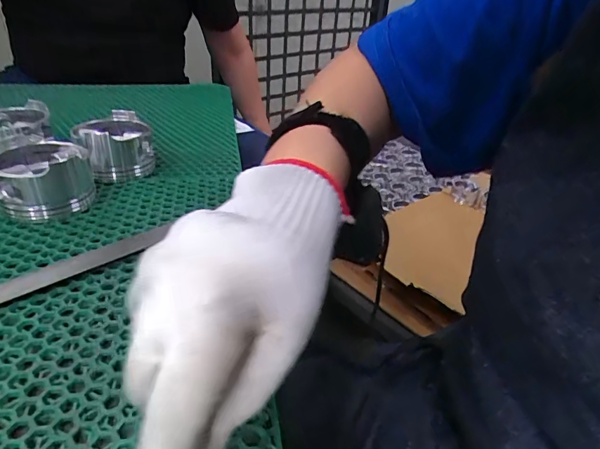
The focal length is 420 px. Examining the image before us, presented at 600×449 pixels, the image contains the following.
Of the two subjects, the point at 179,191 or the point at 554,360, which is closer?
the point at 554,360

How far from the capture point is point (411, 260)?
2.222 feet

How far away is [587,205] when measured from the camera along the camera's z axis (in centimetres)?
18.1

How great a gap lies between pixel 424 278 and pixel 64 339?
1.839 ft

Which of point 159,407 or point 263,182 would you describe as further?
point 263,182

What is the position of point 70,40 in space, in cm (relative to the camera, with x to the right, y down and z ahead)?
(-42.5, -34.2, 77.4)

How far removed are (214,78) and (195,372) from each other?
1159mm

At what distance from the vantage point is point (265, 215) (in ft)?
0.606

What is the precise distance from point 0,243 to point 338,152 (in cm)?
28.0

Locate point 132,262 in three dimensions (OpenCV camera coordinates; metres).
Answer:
(-0.129, 0.029, 0.323)

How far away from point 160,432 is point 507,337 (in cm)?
17.4

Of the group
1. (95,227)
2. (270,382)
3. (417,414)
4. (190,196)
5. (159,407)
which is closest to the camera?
(159,407)

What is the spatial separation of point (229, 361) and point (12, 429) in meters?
0.144

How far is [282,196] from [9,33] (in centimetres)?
95.7

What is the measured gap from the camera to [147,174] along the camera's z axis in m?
0.444

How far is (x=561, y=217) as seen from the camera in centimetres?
18.7

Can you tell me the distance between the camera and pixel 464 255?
697 mm

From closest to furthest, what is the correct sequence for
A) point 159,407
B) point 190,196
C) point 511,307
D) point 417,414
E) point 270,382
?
1. point 159,407
2. point 270,382
3. point 511,307
4. point 417,414
5. point 190,196

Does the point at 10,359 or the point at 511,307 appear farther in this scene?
the point at 10,359

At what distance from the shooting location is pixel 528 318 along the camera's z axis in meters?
0.188

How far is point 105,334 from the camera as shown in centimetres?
26.4

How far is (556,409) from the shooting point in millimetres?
185

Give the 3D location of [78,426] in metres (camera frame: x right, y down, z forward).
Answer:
(-0.113, 0.103, 0.213)
